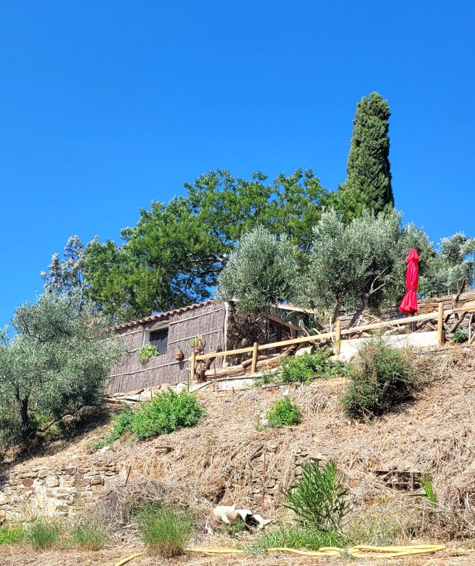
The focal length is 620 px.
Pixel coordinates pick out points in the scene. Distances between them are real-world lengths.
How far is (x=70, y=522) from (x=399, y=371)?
7447mm

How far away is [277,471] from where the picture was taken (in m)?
12.0

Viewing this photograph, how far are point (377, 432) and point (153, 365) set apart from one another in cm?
1200

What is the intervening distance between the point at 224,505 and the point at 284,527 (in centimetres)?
238

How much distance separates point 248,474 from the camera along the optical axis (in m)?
12.2

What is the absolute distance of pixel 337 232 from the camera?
21062mm

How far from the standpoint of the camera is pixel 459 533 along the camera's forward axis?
832cm

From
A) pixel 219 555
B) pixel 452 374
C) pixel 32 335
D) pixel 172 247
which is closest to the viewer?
pixel 219 555

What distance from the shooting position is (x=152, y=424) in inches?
608

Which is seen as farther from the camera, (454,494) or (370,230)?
(370,230)

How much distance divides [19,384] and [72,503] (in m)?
4.95

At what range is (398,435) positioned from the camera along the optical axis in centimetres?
1169

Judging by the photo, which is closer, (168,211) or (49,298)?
(49,298)

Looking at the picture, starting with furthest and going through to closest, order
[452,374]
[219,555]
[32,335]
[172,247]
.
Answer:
1. [172,247]
2. [32,335]
3. [452,374]
4. [219,555]

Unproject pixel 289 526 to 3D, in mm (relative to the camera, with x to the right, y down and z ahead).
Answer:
(793, 3747, 9508)

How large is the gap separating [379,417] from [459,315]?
4634 mm

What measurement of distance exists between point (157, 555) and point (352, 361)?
7697mm

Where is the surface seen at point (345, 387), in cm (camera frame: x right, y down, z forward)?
(242, 233, 1385)

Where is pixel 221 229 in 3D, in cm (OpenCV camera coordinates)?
(-75, -257, 2978)

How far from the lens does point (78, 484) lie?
1423 centimetres

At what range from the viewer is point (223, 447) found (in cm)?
1317

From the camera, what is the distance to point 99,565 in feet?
30.2

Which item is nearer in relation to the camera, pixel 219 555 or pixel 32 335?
pixel 219 555
